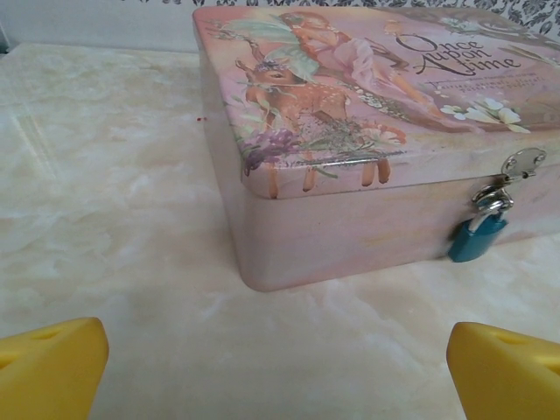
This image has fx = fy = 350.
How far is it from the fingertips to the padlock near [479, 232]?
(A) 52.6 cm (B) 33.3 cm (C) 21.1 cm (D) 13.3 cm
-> D
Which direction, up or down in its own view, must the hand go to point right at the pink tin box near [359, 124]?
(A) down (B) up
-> B
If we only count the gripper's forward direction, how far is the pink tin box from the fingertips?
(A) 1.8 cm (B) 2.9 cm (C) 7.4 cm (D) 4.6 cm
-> C
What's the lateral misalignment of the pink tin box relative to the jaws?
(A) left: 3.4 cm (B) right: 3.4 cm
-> B
